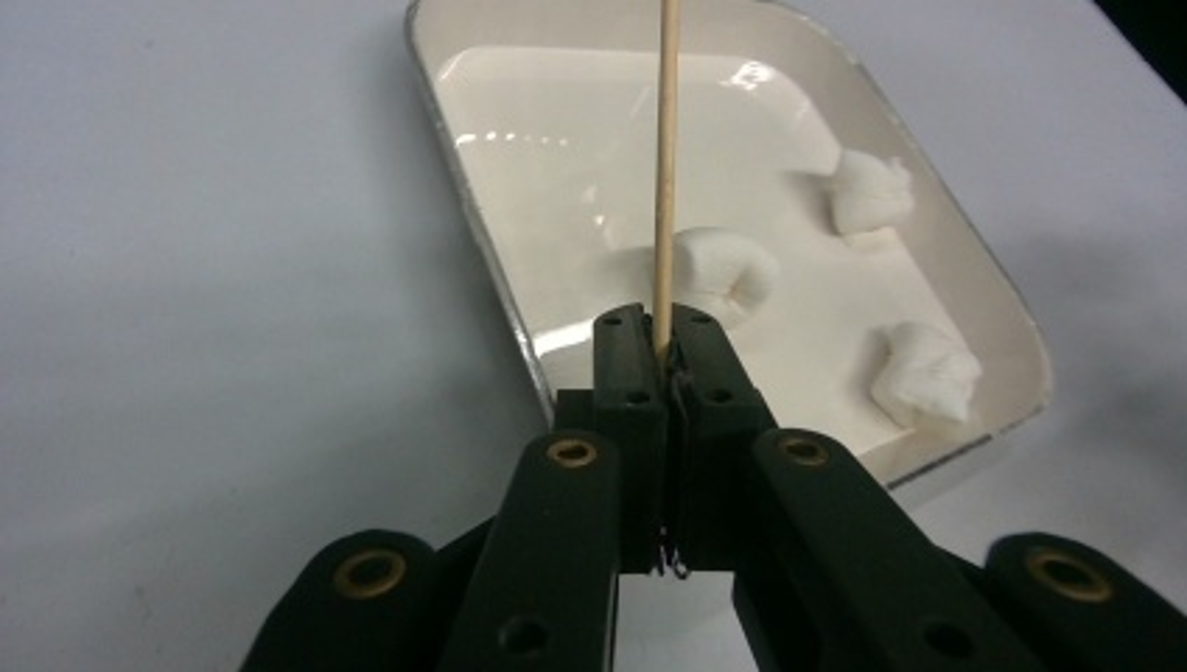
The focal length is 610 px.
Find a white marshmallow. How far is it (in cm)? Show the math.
Pixel: (925, 385)
Endpoints: (912, 426), (941, 332)
Span in the image = √((941 − 912)² + (426 − 332)²) = 98 px
Real span ≈ 2.5 cm
Depth = focal length × real span / span in the image = 610 × 2.5 / 98 = 15.6 cm
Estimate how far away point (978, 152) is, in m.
0.245
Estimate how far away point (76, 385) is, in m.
0.098
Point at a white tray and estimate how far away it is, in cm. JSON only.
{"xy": [538, 65], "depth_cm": 17.1}
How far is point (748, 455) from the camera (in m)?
0.072
